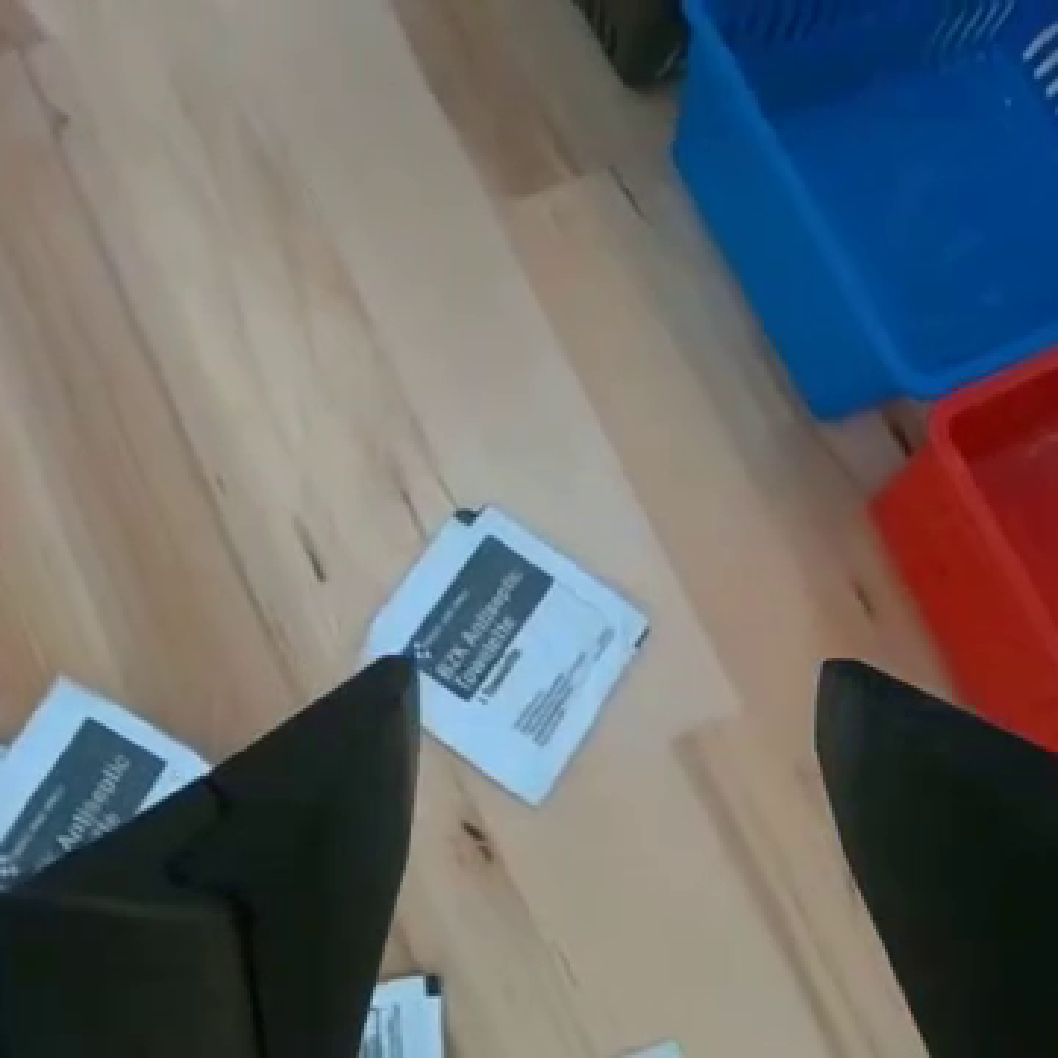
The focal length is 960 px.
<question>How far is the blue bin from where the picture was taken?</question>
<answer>Roughly 11.6 inches.</answer>
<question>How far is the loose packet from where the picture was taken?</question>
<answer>Roughly 9.1 inches.</answer>
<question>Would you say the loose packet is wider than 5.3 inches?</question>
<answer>Nope.</answer>
